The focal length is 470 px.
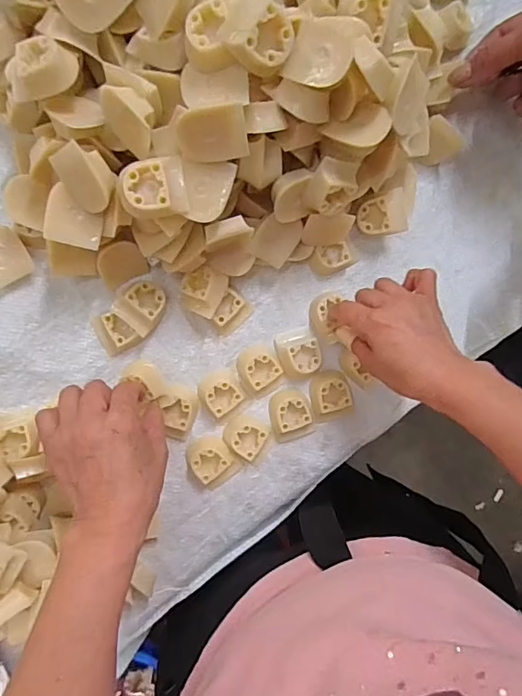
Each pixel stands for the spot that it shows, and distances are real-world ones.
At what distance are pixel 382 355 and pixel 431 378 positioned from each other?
0.040 metres

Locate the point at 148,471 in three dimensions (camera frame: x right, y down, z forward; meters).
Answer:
(-0.078, 0.086, 0.326)

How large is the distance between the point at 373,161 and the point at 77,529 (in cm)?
35.5

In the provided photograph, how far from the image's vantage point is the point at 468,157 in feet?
1.495

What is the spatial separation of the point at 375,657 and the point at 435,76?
0.453 m

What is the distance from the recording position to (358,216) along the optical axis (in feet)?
1.411

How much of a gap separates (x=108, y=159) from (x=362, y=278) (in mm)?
245

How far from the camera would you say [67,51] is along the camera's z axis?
1.046 feet

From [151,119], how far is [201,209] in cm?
6.8

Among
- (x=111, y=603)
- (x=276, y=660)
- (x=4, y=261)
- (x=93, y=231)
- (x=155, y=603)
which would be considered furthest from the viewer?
(x=155, y=603)

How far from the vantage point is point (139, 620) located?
1.416 feet

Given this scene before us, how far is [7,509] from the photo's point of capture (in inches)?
15.03

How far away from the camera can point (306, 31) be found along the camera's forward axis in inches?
12.27

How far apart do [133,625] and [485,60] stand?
57.5 centimetres

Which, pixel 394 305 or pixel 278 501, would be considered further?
pixel 278 501

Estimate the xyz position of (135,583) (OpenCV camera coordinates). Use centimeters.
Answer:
(-10.8, 20.3, 40.4)

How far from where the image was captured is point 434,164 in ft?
1.473

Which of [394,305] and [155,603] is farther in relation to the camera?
[155,603]

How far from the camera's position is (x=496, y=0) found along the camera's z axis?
1.469ft

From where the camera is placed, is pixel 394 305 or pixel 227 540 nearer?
pixel 394 305

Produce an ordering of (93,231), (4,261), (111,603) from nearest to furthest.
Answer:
(111,603) < (93,231) < (4,261)

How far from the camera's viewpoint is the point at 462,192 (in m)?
0.457

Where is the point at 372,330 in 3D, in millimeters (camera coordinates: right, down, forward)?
(86, -13, 363)
